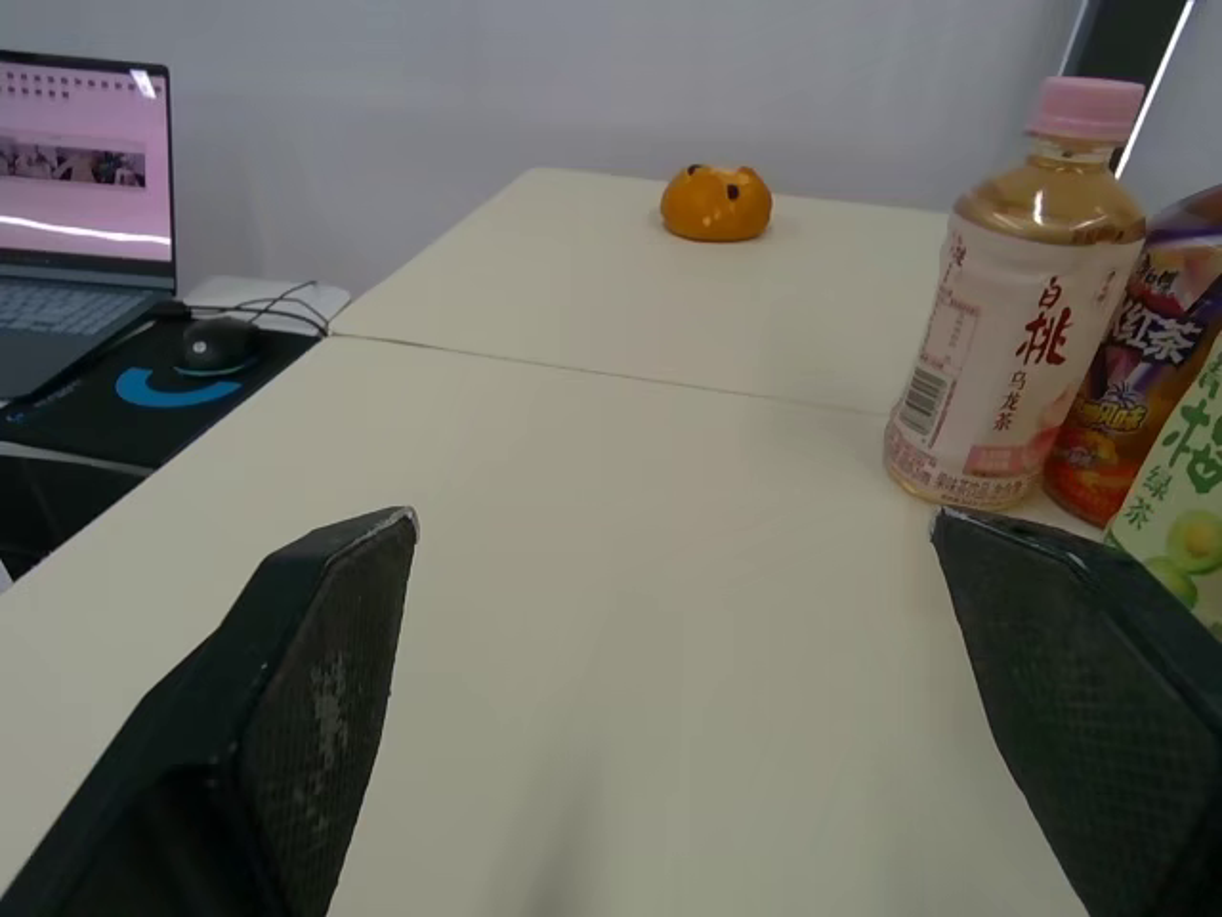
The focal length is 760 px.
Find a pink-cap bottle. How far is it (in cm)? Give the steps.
Position in the image: (1012, 318)
Edges: (939, 502), (1105, 81)
Size in pixels = √((1105 - 939)² + (502 - 81)²) = 453 px
Physical size ≈ 15.2 cm
Distance = focal length × physical size / size in pixels = 760 × 15.2 / 453 = 25.5 cm
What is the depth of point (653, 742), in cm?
20.4
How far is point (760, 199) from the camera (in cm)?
57.2
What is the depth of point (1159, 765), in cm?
6.2
